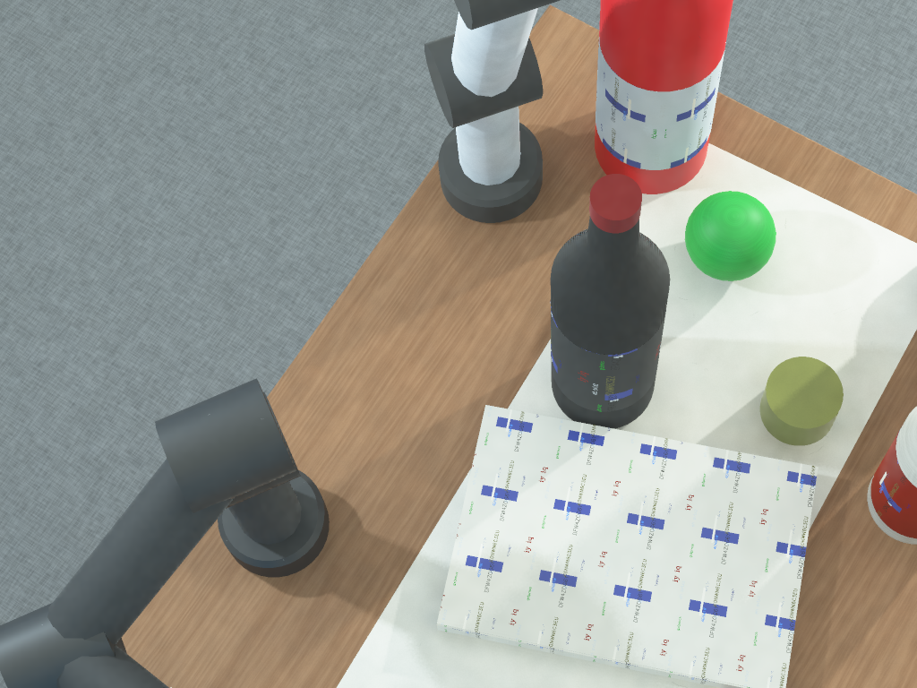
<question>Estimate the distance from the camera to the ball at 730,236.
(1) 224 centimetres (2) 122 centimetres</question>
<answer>2</answer>
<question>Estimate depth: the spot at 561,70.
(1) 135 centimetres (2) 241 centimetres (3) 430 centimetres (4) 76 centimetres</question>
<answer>1</answer>
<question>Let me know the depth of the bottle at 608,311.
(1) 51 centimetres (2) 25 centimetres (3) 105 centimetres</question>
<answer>3</answer>
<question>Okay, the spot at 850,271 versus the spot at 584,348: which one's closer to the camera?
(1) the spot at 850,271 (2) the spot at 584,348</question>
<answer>2</answer>
